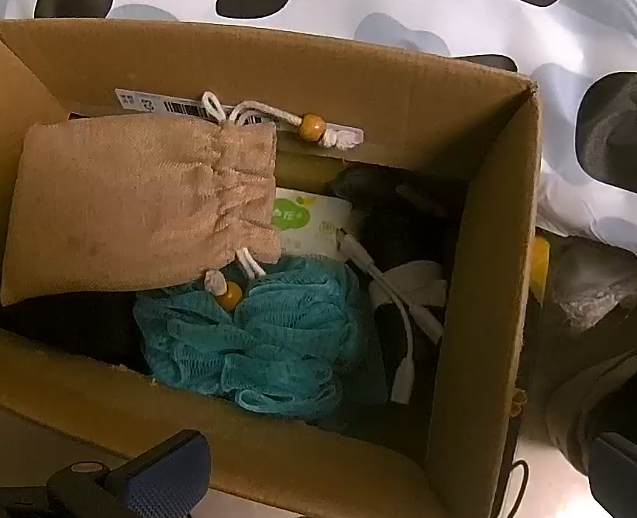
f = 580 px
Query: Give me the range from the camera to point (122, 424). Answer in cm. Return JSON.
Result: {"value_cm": 21.0}
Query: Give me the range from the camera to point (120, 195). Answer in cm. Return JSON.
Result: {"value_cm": 25.4}
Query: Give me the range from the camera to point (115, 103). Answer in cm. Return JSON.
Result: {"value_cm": 28.3}
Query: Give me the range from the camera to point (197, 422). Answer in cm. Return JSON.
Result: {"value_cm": 22.1}
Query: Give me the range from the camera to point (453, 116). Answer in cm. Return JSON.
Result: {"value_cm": 22.6}
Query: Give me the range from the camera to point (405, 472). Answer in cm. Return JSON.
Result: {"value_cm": 21.7}
